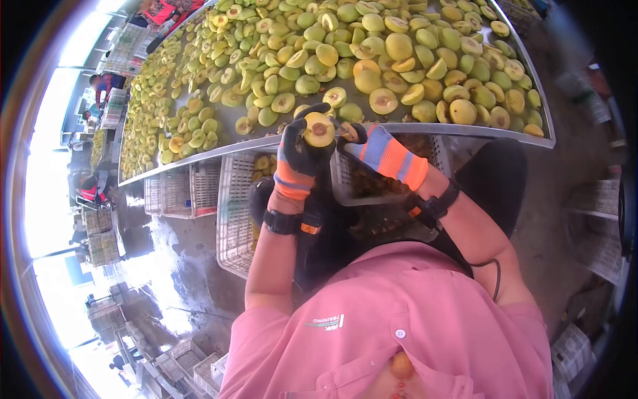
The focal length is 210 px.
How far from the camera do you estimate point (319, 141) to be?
0.317 m

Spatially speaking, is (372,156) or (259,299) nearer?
(372,156)

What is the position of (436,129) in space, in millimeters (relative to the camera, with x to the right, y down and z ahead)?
(223, -163, 338)

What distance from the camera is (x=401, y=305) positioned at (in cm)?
20.5

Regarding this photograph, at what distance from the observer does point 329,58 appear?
38.0 centimetres

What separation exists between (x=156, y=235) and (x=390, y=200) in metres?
2.155

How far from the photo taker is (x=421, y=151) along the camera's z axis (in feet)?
2.258

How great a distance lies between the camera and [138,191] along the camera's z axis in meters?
1.627

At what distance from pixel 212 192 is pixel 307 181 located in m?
0.847

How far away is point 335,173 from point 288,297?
14.85 inches

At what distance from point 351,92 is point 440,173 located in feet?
0.991

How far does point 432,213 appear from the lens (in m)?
0.287

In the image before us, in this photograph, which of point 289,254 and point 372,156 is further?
point 289,254

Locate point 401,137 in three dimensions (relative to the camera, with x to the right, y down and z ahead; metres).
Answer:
(0.296, -0.280, 0.701)

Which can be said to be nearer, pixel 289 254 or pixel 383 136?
pixel 383 136

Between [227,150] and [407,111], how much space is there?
1.526ft

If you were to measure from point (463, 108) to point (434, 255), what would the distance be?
302mm

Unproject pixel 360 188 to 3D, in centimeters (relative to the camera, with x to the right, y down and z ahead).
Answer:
(14.0, -8.7, 78.2)

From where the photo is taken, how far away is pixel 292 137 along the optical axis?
28.4 cm

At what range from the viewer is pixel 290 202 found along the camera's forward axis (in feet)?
1.101

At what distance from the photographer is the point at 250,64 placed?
0.442 m
